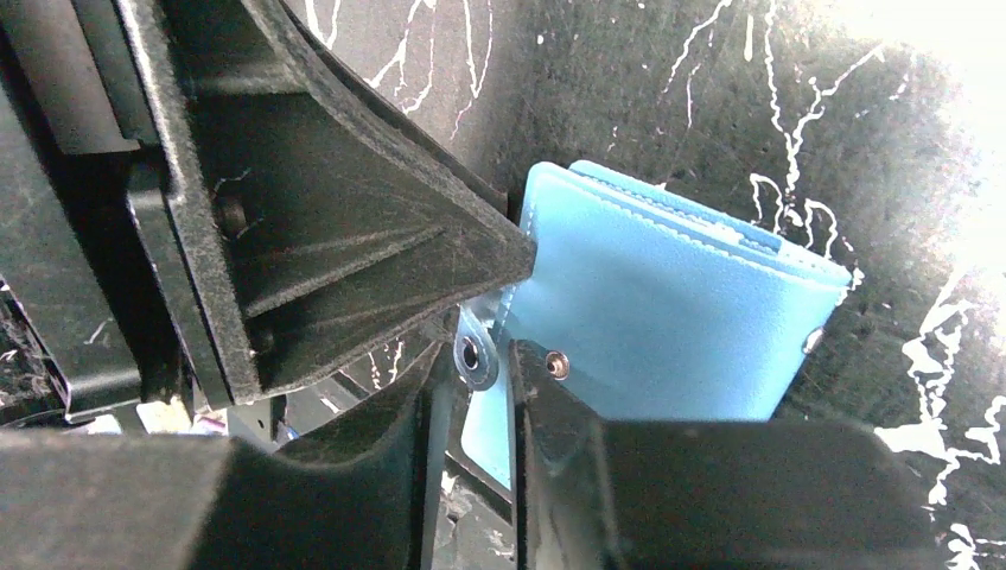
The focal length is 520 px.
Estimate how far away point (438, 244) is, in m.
0.123
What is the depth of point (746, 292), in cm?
11.0
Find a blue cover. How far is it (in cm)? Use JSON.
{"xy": [679, 302], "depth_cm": 12.0}
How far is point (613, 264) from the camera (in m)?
0.128
